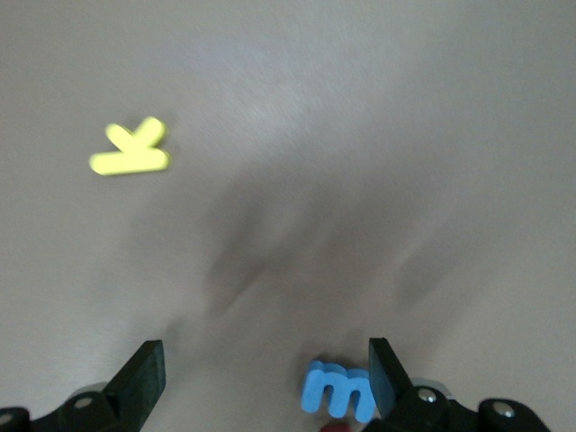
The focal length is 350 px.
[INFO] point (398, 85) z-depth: 6 inches.
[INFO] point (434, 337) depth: 7 inches.
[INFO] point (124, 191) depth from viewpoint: 6 inches.
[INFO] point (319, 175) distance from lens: 6 inches.
